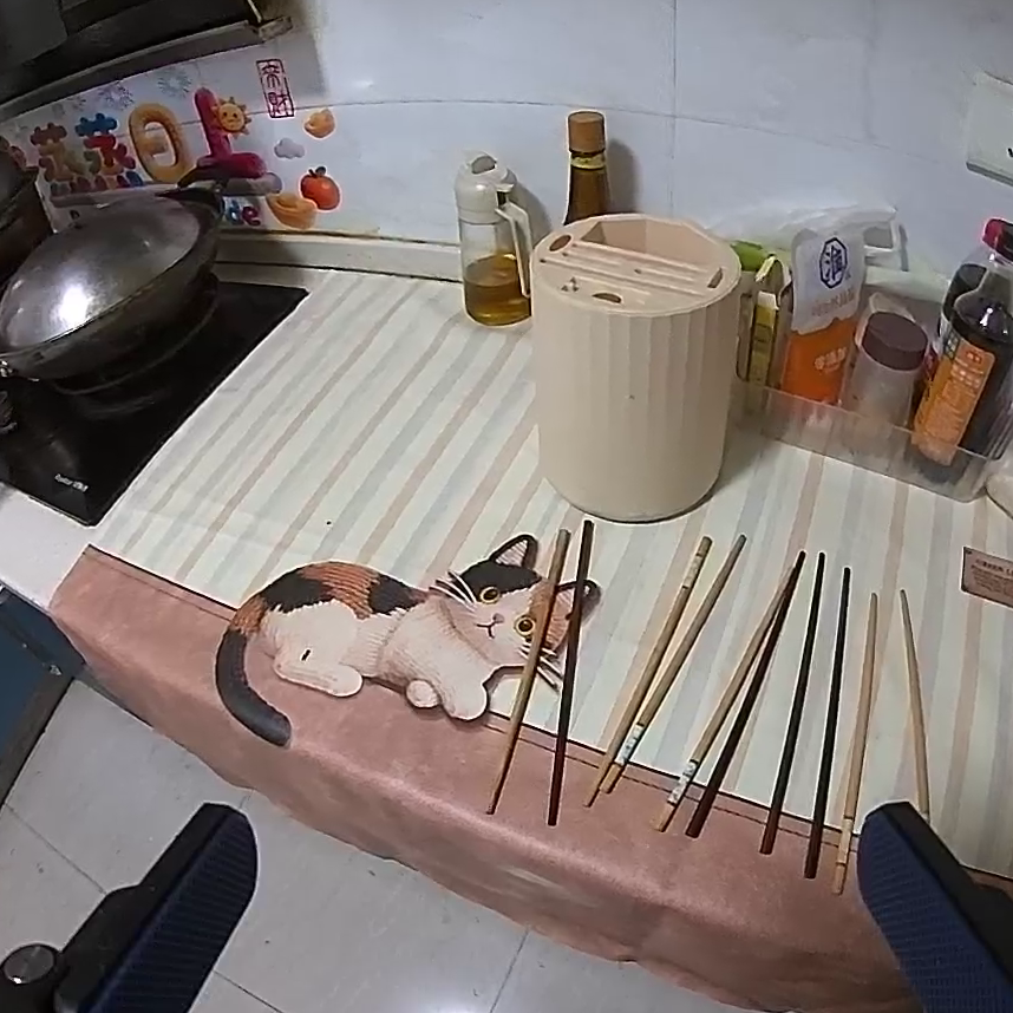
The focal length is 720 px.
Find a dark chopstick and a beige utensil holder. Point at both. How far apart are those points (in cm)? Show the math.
Dark chopstick: at (776, 628), depth ≈ 51.8 cm
Beige utensil holder: at (632, 298), depth ≈ 43.0 cm
Gap in the image plane ≈ 24.3 cm
Depth gap = 51.8 − 43.0 = 8.8 cm
Straight-line distance = √(gap in the image plane² + depth gap²) = √(24.3² + 8.8²) = 25.8 cm
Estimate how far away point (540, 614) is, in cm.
53.9
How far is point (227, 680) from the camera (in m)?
0.519
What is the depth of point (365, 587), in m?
0.563
